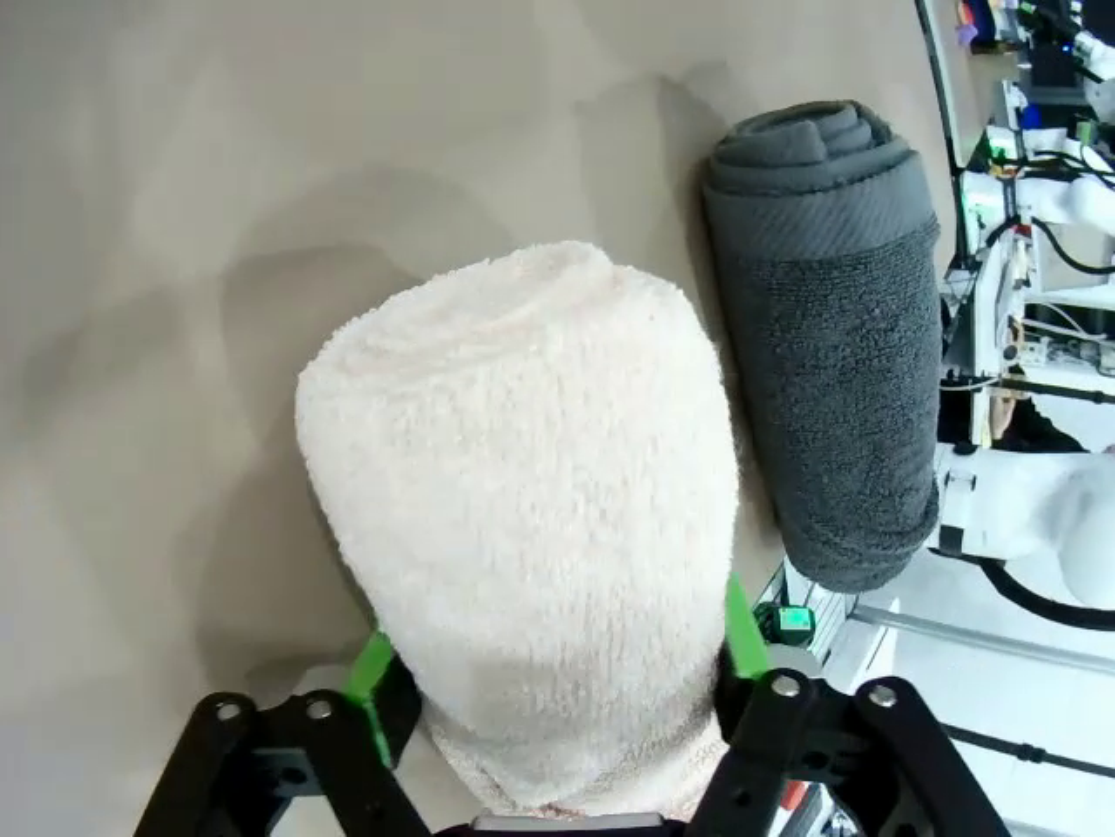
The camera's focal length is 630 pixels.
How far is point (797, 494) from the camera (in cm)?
23.7
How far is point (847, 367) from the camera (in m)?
0.19
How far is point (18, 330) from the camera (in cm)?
7.9
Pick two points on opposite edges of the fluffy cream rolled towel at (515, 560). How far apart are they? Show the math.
True size ≈ 6.9 cm
Opposite edges: (374, 606), (739, 489)
Apparent size = √((739 - 374)² + (606 - 489)²) = 383 px
